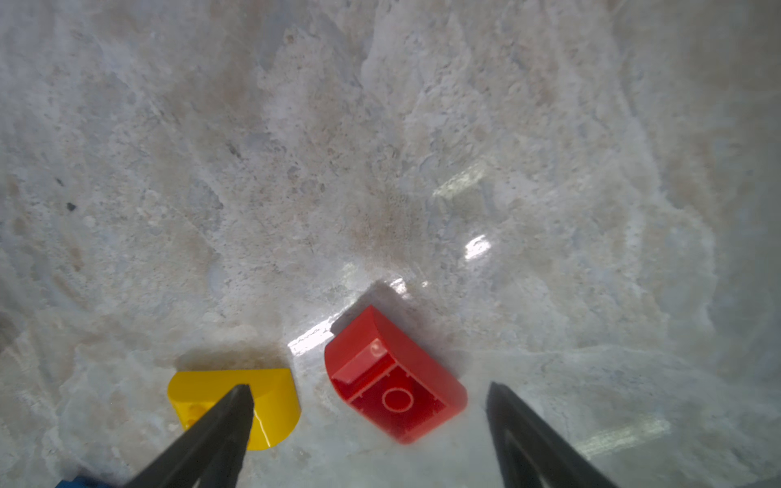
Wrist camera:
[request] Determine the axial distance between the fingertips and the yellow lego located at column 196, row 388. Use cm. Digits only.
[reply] 3.0
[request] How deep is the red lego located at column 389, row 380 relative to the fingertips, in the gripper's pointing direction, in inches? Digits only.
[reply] 0.7
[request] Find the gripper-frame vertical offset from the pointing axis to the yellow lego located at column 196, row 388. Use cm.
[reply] 3.3 down
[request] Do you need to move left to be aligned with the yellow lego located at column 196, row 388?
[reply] yep
